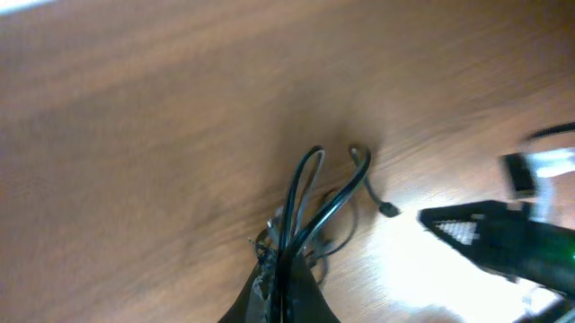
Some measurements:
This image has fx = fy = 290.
Estimate depth: the point at (339, 260). Write numbers in words.
=> forty-two centimetres
Tell me how far into the scene the point at (169, 31) sits, measured from the camera. Write numbers in words.
=> forty-two centimetres
Depth reading at the point at (489, 117)? Write numbers in words.
=> forty-nine centimetres
Estimate depth: the point at (72, 159). Write numbers in words.
=> thirty-eight centimetres
